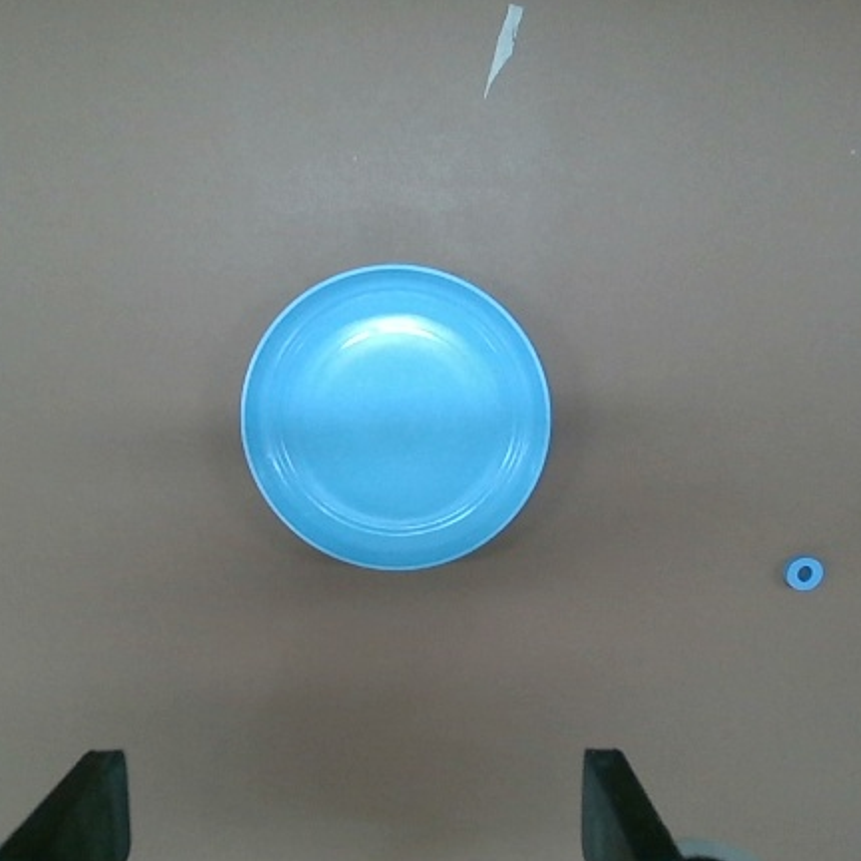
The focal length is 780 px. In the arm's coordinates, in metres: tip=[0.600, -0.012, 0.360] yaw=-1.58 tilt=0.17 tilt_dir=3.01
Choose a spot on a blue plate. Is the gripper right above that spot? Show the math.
Blue plate: pixel (395, 417)
Where the gripper would land: (401, 427)
Gap right in the picture ≈ -0.004 m
Gap up in the picture ≈ 0.007 m
Picture right, in the arm's axes = (cos(yaw), sin(yaw)) = (cos(-1.58), sin(-1.58)) = (-0.009, -1.000)
Picture up, in the arm's axes = (-sin(yaw), cos(yaw)) = (1.000, -0.009)
Move = gap right * picture right + gap up * picture up = -0.004 * (-0.009, -1.000) + 0.007 * (1.000, -0.009) = (0.007, 0.004) m
New position = tip + move = (0.600, -0.012) + (0.007, 0.004) = (0.607, -0.008) m
Distance to move = sqrt(0.007^2 + 0.004^2) = 0.008 m
Lined up (within 0.02 m)? 0.008 < 0.02, so yes
